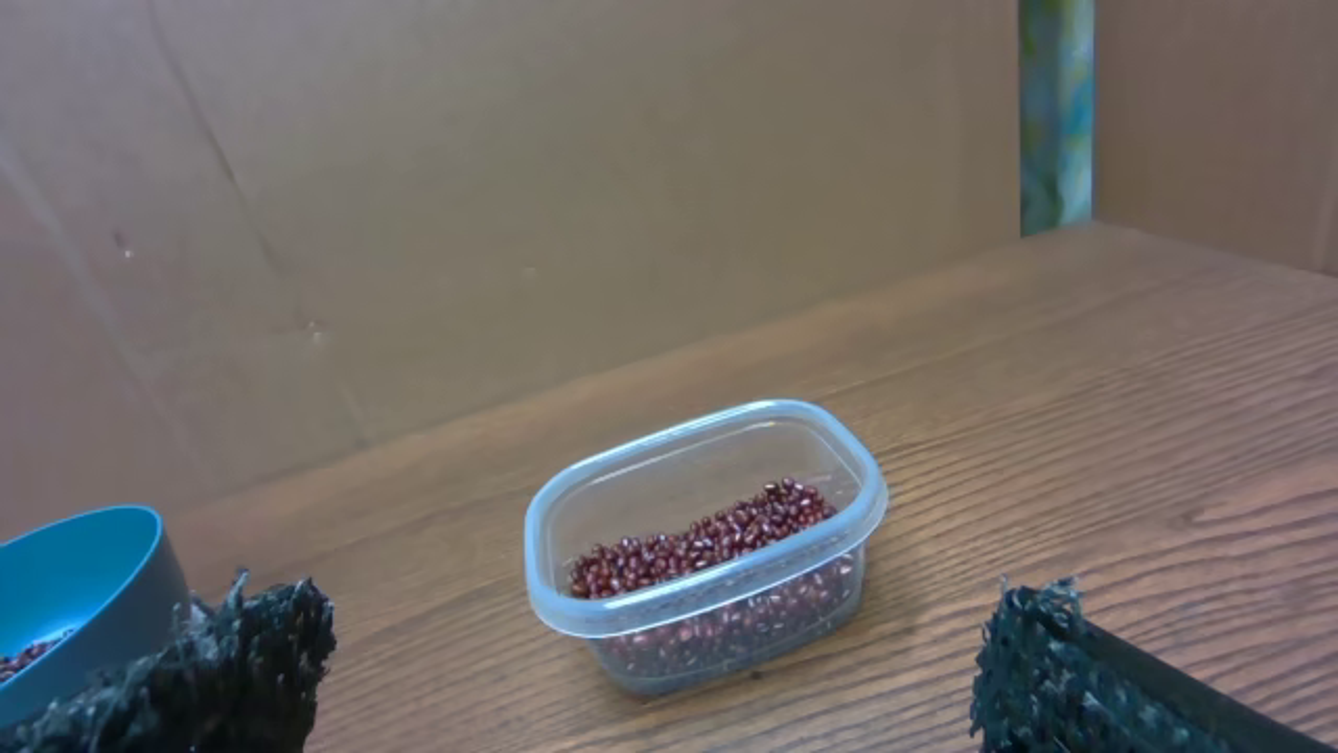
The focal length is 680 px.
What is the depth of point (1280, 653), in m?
0.253
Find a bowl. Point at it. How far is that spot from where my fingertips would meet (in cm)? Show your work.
Where the fingertips would meet: pixel (662, 622), depth ≈ 9.5 cm
Bowl: pixel (690, 628), depth ≈ 27.5 cm
Forward = object depth − fingertip depth = 27.5 − 9.5 = 18.0 cm
Right of the fingertips ≈ 1.1 cm
Down from the fingertips ≈ 6.9 cm
Straight-line distance = √(forward² + right² + down²) = √(18.0² + 1.1² + 6.9²) = 19.3 cm
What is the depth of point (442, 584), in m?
0.417
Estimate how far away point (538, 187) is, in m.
0.573
